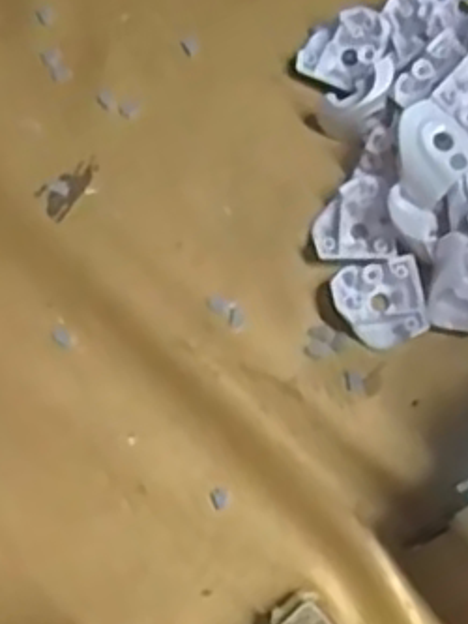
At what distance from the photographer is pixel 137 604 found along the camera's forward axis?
387 millimetres

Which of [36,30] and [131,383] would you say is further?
[36,30]

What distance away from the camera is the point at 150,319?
1.354 ft

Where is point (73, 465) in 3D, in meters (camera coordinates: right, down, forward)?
(-0.058, 0.056, 0.401)

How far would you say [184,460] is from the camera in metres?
0.398

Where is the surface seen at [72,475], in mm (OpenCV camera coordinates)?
(-58, 59, 401)

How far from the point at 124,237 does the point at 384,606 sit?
0.169m

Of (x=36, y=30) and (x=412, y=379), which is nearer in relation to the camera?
(x=412, y=379)

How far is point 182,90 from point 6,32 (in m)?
0.077

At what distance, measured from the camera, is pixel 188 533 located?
392 mm

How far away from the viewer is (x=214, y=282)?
0.419 m

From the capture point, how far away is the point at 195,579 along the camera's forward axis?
15.25 inches

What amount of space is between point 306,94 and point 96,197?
3.72 inches

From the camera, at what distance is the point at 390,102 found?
0.409 metres

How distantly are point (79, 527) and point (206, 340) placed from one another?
81 millimetres

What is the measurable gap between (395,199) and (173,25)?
125mm

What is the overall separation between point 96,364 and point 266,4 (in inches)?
6.53

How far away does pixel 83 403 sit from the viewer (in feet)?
1.335

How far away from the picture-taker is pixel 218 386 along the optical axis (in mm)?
400

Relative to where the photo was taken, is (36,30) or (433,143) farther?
(36,30)

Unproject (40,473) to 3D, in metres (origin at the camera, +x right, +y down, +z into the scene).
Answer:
(-0.070, 0.058, 0.401)
